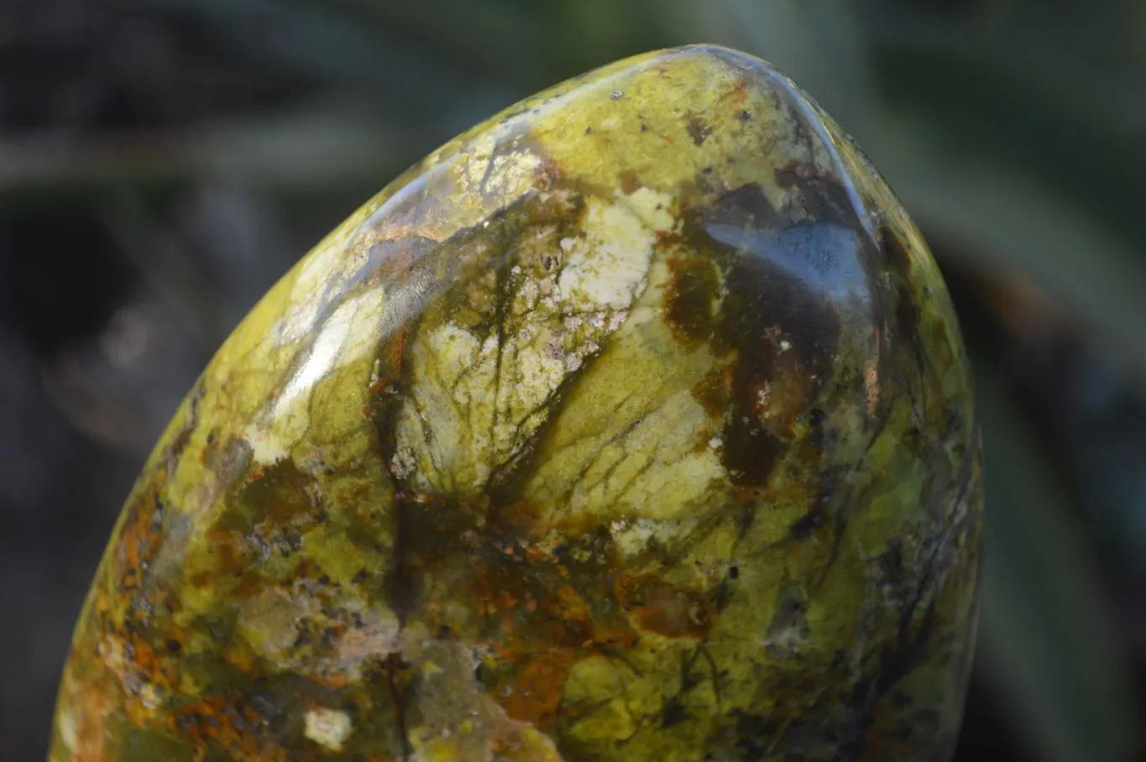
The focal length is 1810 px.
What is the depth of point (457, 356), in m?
0.143
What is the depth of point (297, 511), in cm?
14.5
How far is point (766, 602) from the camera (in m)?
0.143
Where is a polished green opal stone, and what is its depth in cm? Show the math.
Position in the image: (566, 460)
Opposite edges: (65, 673), (951, 322)
Size in the image = √((951 − 65)² + (673 − 322)²) = 953 px
Physical size ≈ 7.6 cm
Depth = focal length × physical size / size in the image = 1810 × 7.6 / 953 = 14.4 cm
